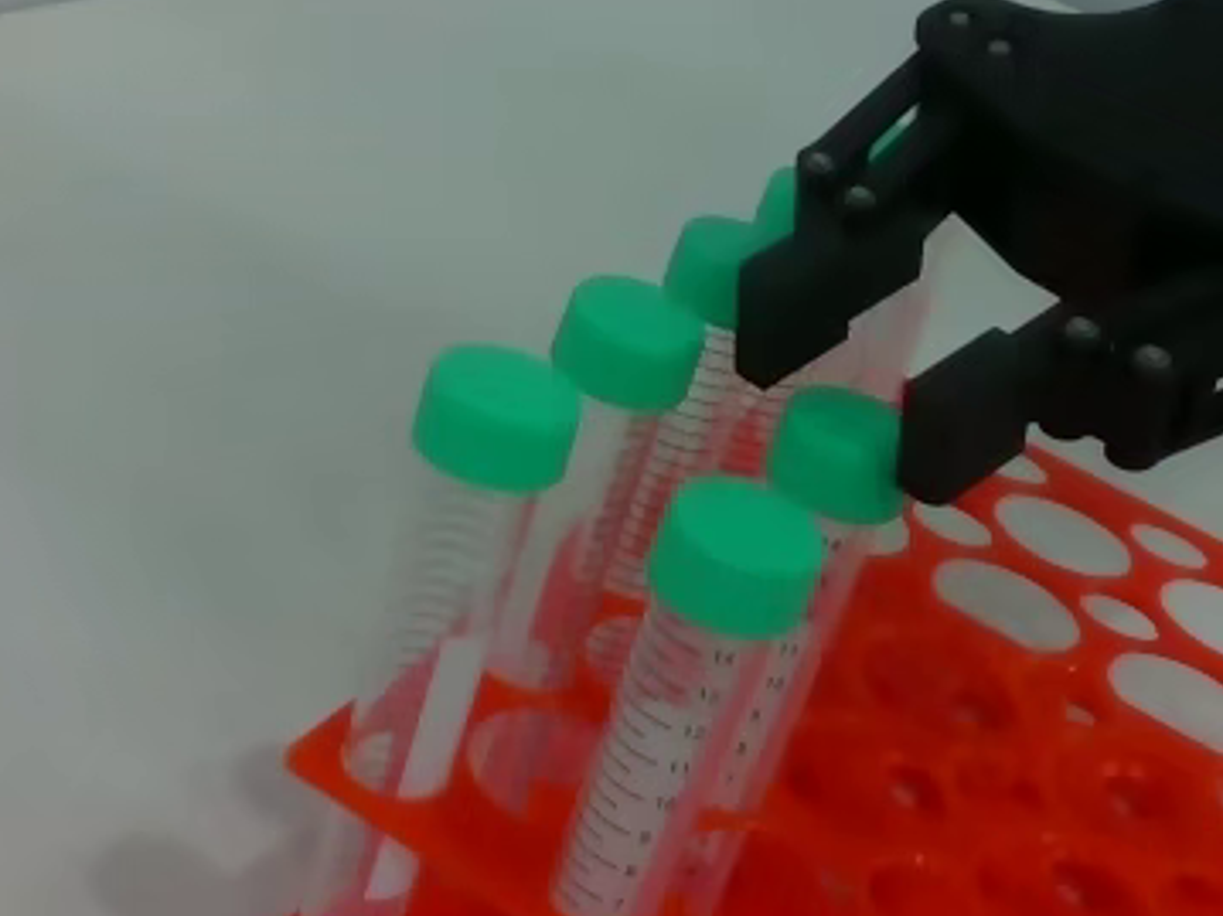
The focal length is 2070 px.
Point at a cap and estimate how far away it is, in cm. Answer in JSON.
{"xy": [839, 451], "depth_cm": 28.9}
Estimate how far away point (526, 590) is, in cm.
31.1
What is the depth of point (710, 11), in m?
0.794
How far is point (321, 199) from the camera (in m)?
0.570
